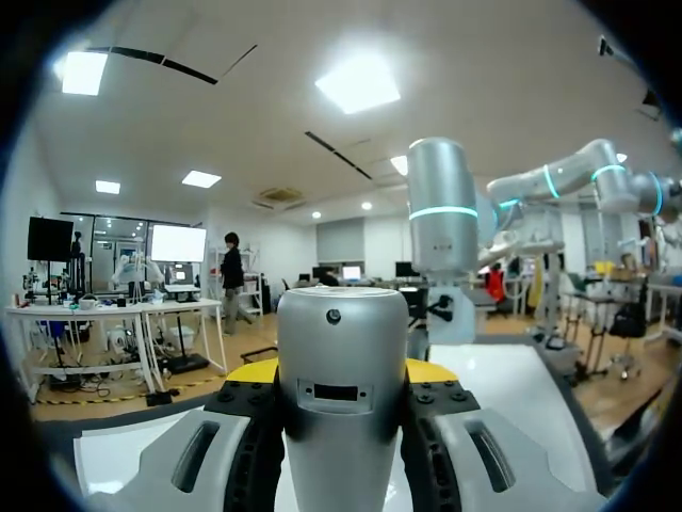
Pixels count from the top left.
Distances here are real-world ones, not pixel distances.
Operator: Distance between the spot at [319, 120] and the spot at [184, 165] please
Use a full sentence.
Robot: The segment joining the spot at [319, 120] and the spot at [184, 165] has a length of 2.23 m.
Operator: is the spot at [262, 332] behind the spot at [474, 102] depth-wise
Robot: yes
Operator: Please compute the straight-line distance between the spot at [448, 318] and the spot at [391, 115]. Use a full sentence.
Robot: Measured in 3D, the distance from the spot at [448, 318] to the spot at [391, 115] is 2.47 m.
